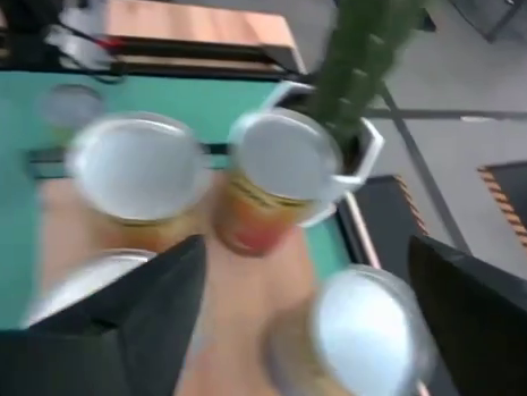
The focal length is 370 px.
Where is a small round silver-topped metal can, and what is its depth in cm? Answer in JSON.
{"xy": [136, 154], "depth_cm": 19.6}
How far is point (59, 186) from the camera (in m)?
0.27
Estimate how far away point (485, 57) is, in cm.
258.4
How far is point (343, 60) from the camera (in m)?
0.31
